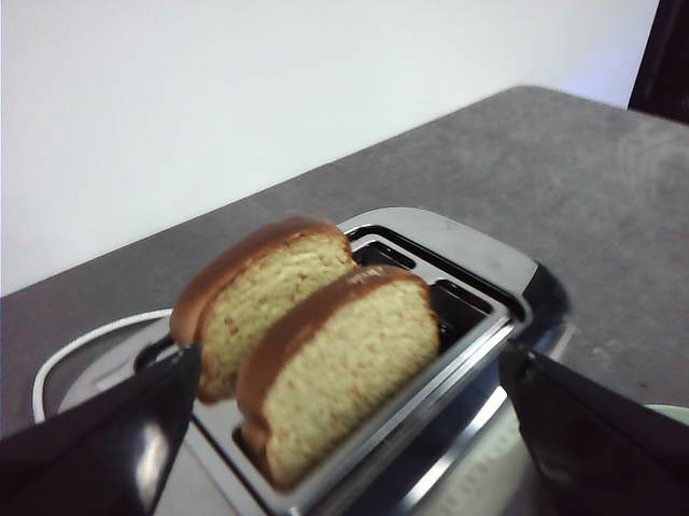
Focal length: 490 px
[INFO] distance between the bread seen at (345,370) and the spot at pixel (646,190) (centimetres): 65.4
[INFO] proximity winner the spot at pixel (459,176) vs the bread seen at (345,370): bread seen at (345,370)
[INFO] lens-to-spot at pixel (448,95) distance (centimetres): 92.1
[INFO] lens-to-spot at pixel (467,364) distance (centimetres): 23.3
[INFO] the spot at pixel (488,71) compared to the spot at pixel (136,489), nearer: spot at pixel (136,489)
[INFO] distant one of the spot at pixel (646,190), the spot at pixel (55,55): spot at pixel (646,190)
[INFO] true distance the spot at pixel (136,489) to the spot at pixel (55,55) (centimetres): 52.0
